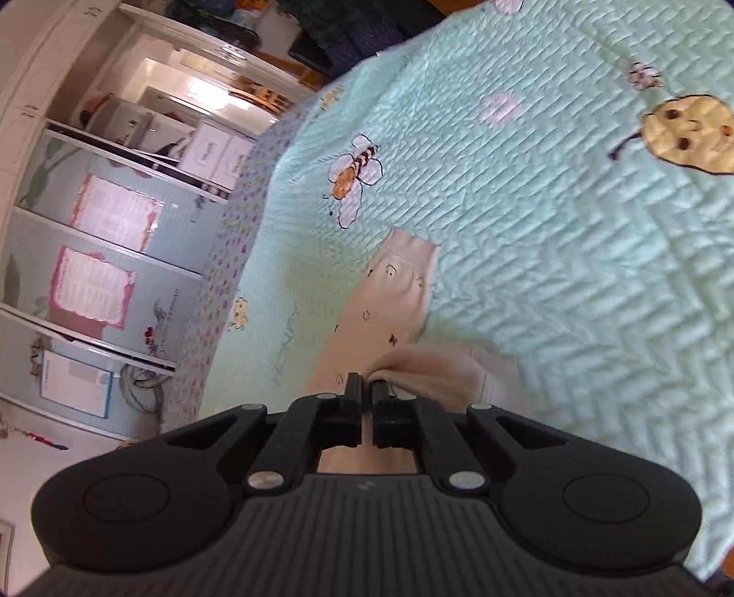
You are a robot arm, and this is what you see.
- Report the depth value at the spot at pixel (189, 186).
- Roughly 1.95 metres.
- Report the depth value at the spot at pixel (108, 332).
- Roughly 1.81 metres.
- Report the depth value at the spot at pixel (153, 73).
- Roughly 2.34 metres.
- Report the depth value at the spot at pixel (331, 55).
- Roughly 1.01 metres.
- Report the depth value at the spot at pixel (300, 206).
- Roughly 0.64 metres.
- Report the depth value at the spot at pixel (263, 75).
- Roughly 2.15 metres.
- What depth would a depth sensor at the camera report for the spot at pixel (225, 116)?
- The spot at pixel (225, 116) sits about 3.43 metres away.
